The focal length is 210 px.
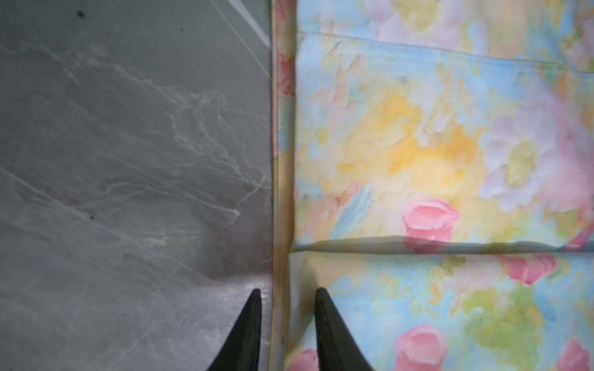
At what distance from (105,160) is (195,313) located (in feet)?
0.27

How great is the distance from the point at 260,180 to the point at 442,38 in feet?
0.35

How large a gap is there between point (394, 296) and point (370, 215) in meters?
0.04

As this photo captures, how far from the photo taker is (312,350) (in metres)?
0.09

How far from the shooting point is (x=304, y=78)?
94 millimetres

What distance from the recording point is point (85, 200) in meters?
0.09

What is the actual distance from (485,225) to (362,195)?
0.07 meters

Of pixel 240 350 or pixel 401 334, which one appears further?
pixel 401 334

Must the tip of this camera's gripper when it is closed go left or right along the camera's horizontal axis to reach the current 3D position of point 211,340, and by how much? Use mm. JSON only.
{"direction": "left", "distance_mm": 42}

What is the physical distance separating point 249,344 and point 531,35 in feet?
0.60

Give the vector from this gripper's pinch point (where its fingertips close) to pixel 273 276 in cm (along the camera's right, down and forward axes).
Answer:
(-0.8, -0.3, 2.0)

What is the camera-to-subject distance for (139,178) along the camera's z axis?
9.7 cm

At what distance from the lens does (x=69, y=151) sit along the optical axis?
91mm

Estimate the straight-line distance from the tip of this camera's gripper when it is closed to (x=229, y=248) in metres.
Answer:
0.04

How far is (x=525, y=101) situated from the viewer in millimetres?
106

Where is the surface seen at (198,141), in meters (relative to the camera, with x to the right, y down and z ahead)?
(-0.043, -0.018, 0.099)

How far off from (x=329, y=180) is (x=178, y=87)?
0.08 metres

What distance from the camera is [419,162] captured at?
102 millimetres

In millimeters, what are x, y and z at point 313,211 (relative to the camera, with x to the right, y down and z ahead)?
(12, 14, 102)

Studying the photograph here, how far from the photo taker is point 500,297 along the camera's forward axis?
4.30 inches

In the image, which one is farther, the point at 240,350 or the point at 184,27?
the point at 184,27

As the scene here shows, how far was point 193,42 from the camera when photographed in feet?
0.31

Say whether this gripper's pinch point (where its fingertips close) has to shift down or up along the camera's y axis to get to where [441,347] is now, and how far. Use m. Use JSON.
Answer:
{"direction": "down", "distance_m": 0.030}

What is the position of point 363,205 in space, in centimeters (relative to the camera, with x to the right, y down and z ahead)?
(3.6, 1.1, 10.3)
